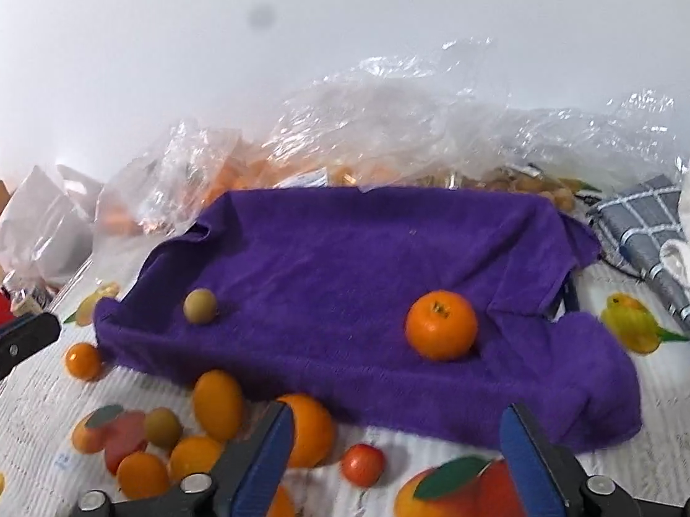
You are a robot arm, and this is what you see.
Measured in real life, the longer item of the orange at (442, 326) and the purple towel at (315, 276) is the purple towel.
For the orange at (442, 326) versus the small red fruit at (363, 463) in the camera frame, the vertical direction is up.
from the camera's view, the purple towel at (315, 276) is, relative to the orange at (442, 326), on the left.
